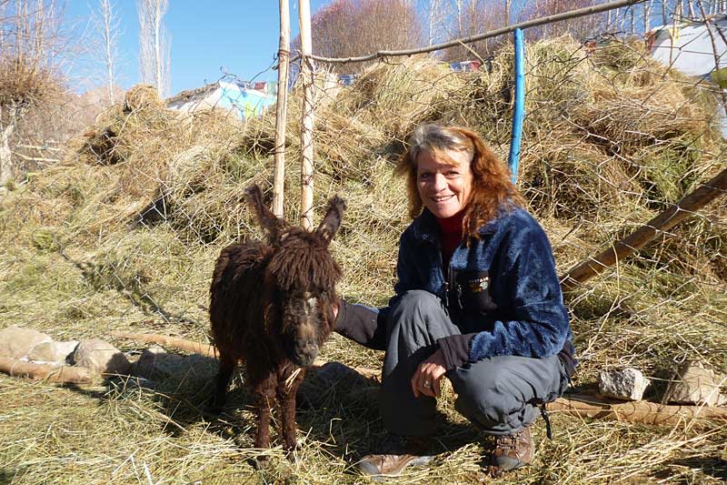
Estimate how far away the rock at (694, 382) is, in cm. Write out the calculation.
Opposite edges: (663, 396), (726, 401)
True size ≈ 40.1 cm
Size in the image = √((726 − 663)² + (401 − 396)²) = 63 px
Focal length ≈ 470 px
Distance from the camera = focal length × true size / size in the image = 470 × 40.1 / 63 = 299.2 cm
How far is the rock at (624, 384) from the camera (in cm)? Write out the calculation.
Opposite edges: (598, 383), (650, 383)
True size ≈ 33.0 cm
Size in the image = 650 − 598 = 52 px
Distance from the camera = focal length × true size / size in the image = 470 × 33.0 / 52 = 298.3 cm
